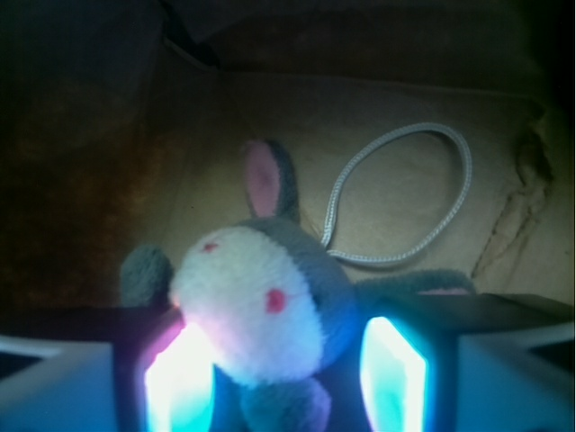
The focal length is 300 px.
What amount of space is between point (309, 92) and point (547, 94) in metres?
0.062

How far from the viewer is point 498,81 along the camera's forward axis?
0.071m

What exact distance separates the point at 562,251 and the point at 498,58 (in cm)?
5.0

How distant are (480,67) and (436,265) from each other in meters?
0.052

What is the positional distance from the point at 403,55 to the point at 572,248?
63 millimetres

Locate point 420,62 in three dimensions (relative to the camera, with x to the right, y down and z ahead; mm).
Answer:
(39, -41, 75)

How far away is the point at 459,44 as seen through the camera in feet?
0.229

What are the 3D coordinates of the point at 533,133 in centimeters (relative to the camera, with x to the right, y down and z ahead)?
(6.5, -2.2, 6.8)

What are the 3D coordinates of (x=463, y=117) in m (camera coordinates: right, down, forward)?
(0.049, -0.026, 0.073)

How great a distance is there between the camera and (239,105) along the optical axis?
0.297 ft

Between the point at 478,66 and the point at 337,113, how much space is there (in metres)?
0.038

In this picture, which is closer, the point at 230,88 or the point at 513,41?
the point at 513,41

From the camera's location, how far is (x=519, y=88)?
0.228ft

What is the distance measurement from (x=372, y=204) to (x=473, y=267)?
2.8 cm

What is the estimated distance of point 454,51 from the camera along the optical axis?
0.233ft

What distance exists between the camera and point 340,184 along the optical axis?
8.0 centimetres

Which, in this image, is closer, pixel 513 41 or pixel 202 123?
pixel 513 41

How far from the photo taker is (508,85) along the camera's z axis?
0.230 feet

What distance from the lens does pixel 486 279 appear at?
0.067 metres

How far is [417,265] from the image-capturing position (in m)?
0.073
